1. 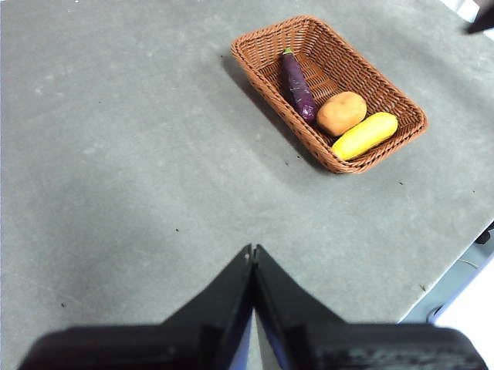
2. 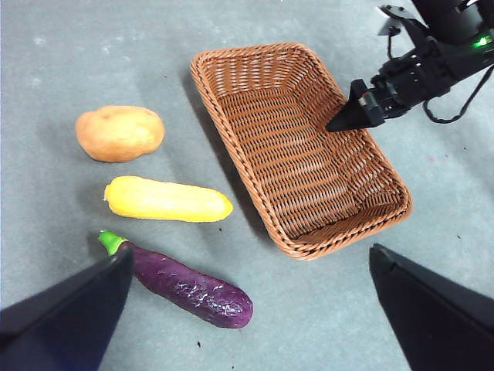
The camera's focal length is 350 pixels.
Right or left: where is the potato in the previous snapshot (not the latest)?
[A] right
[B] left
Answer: A
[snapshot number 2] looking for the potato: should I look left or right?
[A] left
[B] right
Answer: A
